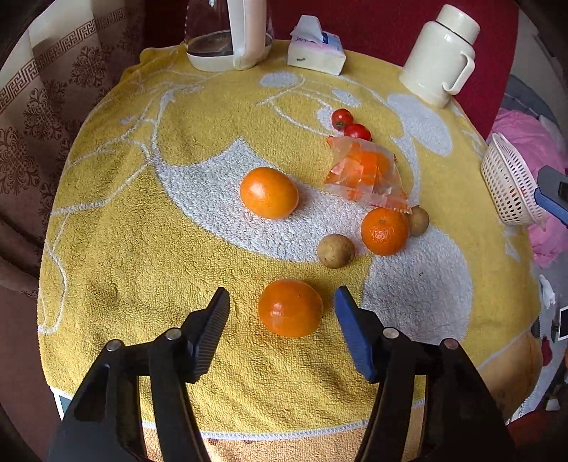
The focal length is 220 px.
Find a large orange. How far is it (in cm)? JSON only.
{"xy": [290, 308], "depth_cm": 12.0}
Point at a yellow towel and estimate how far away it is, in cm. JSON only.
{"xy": [151, 225], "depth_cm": 16.0}
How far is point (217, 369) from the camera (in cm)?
12.3
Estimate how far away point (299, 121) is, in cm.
22.4
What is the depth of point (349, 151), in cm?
15.5
